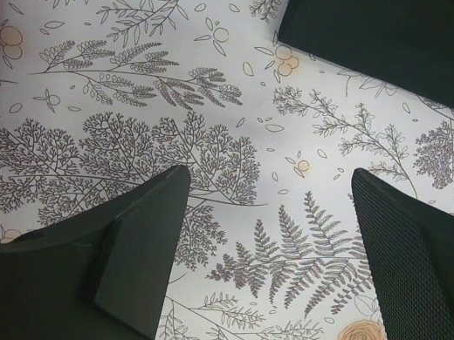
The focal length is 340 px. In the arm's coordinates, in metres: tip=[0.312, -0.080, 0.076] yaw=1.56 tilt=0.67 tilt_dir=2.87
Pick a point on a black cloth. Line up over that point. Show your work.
Black cloth: pixel (439, 9)
Spot straight below the gripper: (248, 140)
Gap right in the picture ≈ 0.115 m
Gap up in the picture ≈ 0.078 m
Picture right, in the arm's axes = (cos(yaw), sin(yaw)) = (cos(1.56), sin(1.56)) = (0.011, 1.000)
Picture up, in the arm's axes = (-sin(yaw), cos(yaw)) = (-1.000, 0.011)
Move = gap right × picture right + gap up × picture up = 0.115 × (0.011, 1.000) + 0.078 × (-1.000, 0.011) = (-0.077, 0.116) m
New position = tip + move = (0.312, -0.080) + (-0.077, 0.116) = (0.235, 0.036) m
Length of the move = √((-0.077)² + 0.116²) = 0.139 m
Lined up before moving (within 0.02 m)? 0.139 ≥ 0.02, so no
